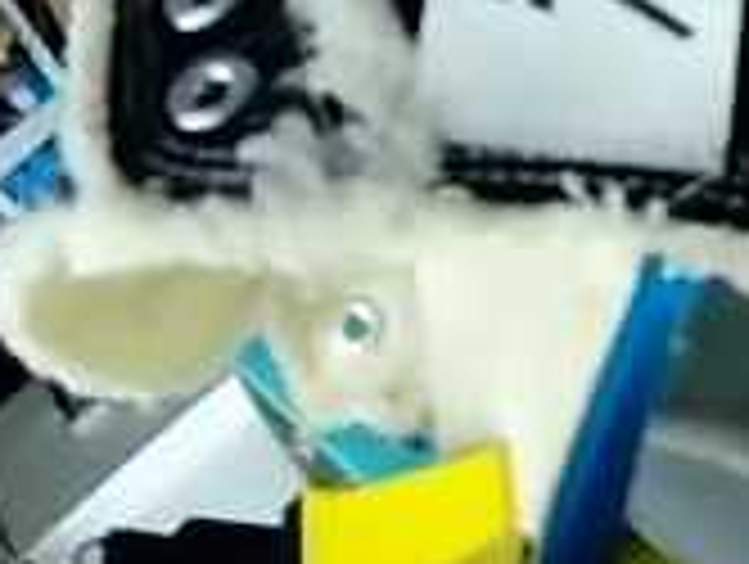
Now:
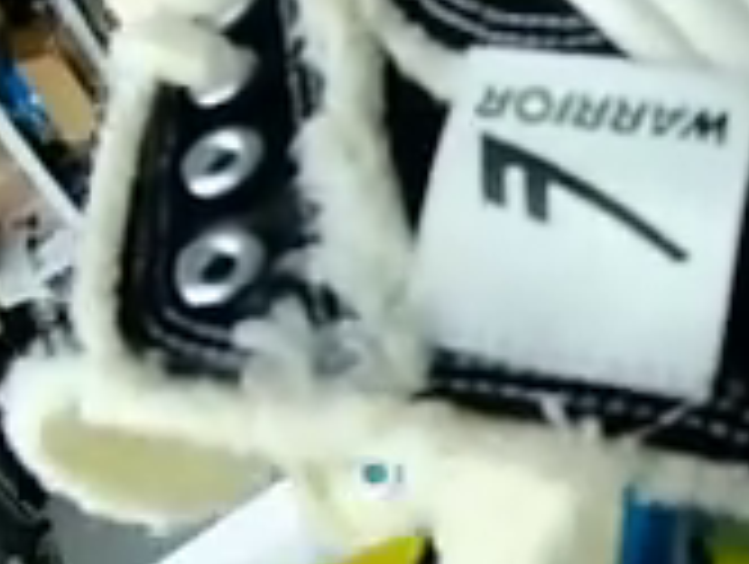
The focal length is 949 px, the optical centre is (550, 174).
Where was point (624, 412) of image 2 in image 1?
[644, 186]
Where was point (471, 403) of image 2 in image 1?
[488, 191]
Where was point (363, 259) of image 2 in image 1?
[364, 65]
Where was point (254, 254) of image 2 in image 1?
[249, 77]
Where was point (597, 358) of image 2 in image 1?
[610, 138]
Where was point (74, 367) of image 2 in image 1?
[65, 215]
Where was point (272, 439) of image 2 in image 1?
[285, 253]
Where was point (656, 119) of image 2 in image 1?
out of view
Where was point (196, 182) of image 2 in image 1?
[180, 18]
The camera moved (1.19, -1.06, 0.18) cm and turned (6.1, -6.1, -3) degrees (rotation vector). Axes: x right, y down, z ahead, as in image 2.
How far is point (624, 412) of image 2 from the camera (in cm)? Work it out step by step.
Match in image 1: (644, 186)
Lens distortion: small
With the camera's turn undone = (644, 186) rotated by (-6.1, 6.1, 3) degrees = (745, 296)
Shift in x = 745 - 624 = 121 px
Pixels from centre = 745 - 550 = 195 px
Depth = (focal length × move right - pixels from centre × move ahead) / shift = (949 × 1.19 - 195 × 0.18) / 121 = (1129.31 - 35.1) / 121 = 1094.21 / 121 = 9.0 cm
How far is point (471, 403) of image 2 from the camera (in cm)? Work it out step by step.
Match in image 1: (488, 191)
Lens distortion: small
With the camera's turn undone = (488, 191) rotated by (-6.1, 6.1, 3) degrees = (586, 292)
Shift in x = 586 - 471 = 115 px
Pixels from centre = 586 - 550 = 36 px
Depth = (focal length × move right - pixels from centre × move ahead) / shift = (949 × 1.19 - 36 × 0.18) / 115 = (1129.31 - 6.48) / 115 = 1122.83 / 115 = 9.8 cm
